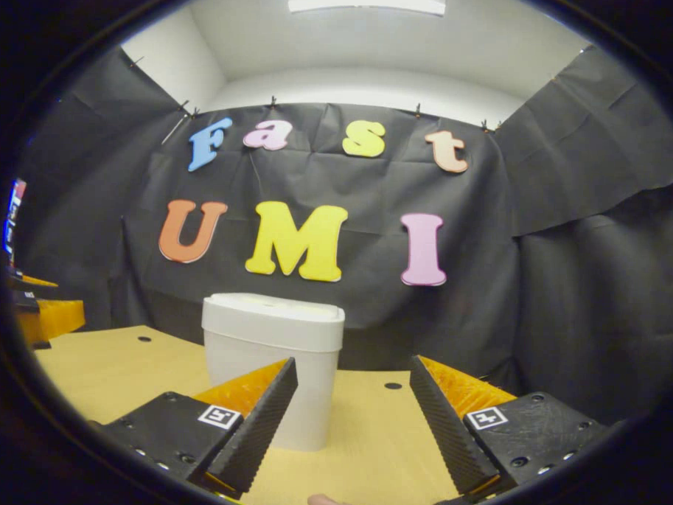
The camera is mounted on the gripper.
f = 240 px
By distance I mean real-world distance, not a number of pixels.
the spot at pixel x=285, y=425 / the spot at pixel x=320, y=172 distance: 36.2 inches
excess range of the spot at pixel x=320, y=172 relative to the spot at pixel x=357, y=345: 6.5 inches
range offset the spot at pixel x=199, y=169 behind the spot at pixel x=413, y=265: 5.7 inches
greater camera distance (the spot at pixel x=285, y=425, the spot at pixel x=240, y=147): the spot at pixel x=240, y=147
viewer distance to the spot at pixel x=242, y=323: 10.1 inches
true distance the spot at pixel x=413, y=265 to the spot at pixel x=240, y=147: 38.2 inches
